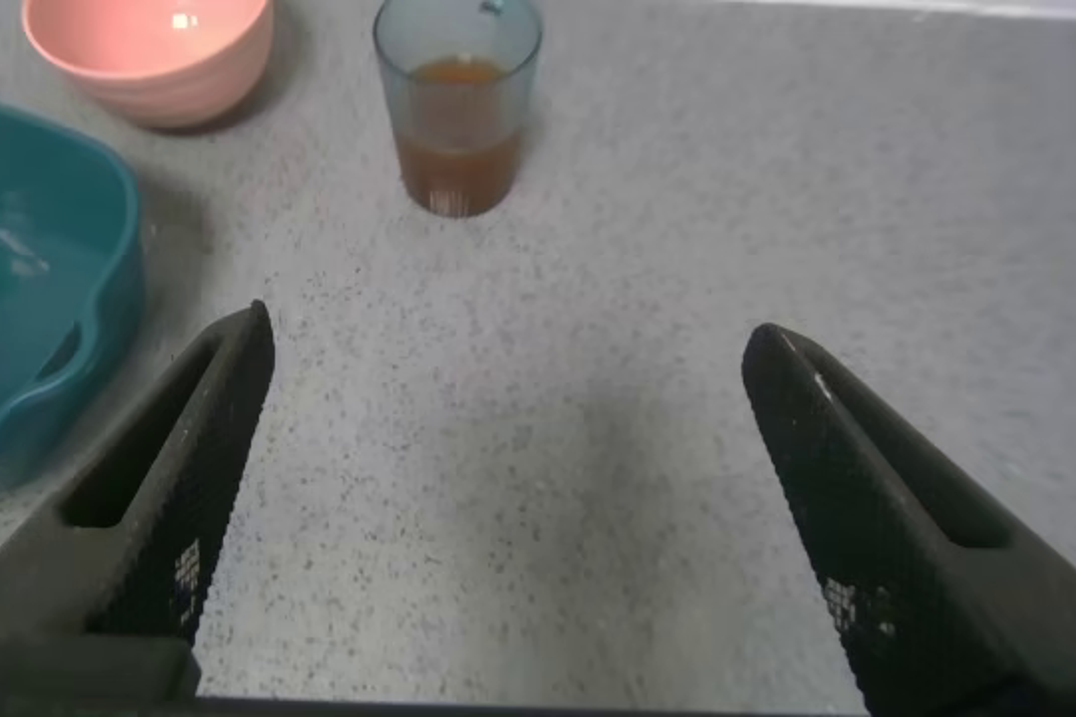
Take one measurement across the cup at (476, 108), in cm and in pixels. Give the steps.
Real span ≈ 7.3 cm
Endpoints: (387, 108), (529, 108)
Span in the image = 529 - 387 = 142 px
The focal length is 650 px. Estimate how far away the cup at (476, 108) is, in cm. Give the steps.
Distance from the camera = focal length × real span / span in the image = 650 × 7.3 / 142 = 33.4 cm
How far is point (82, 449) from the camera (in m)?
0.336
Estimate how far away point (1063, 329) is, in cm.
35.9
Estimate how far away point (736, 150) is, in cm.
41.8
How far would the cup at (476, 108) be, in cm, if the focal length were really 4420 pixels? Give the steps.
Distance from the camera = focal length × real span / span in the image = 4420 × 7.3 / 142 = 227.2 cm
